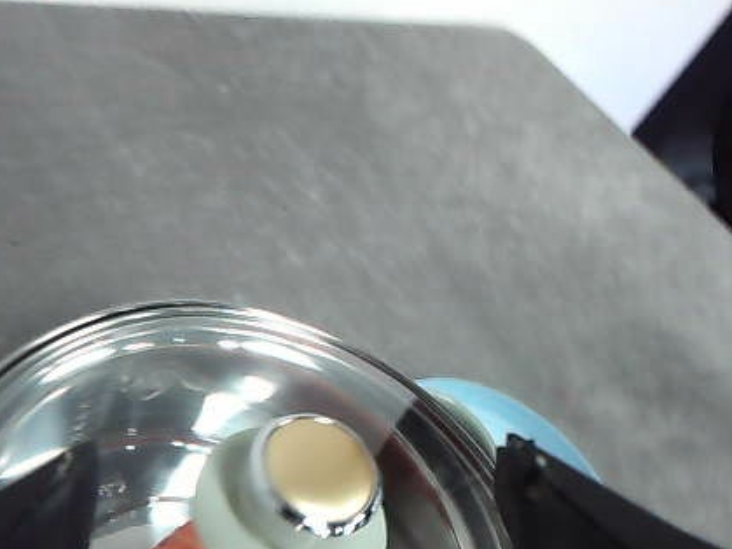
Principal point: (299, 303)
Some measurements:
### How would the fingertips need to move, in inches along the camera axes x right, y down, z forward, to reach the knob? Give x, y, z.
(0.0, 1.5, 4.3)

### Quick one: the lid relative to the gripper fingertips, in inches, axes x right, y down, z forward?
(-0.6, 1.1, 4.5)

